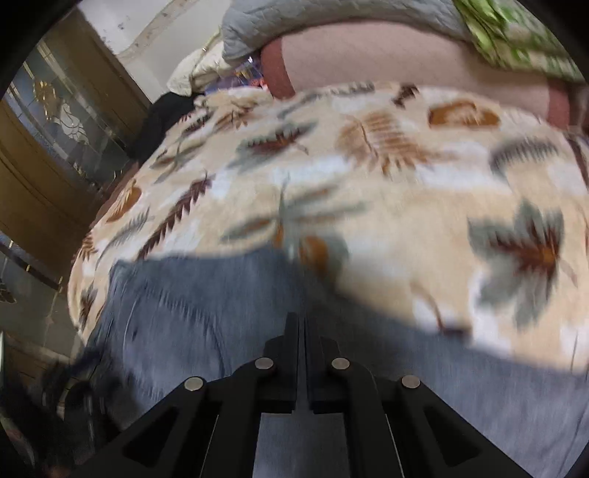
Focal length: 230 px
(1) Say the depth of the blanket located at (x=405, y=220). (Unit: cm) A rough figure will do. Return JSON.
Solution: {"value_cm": 20}
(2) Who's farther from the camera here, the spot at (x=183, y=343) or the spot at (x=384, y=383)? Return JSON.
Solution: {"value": "spot at (x=183, y=343)"}
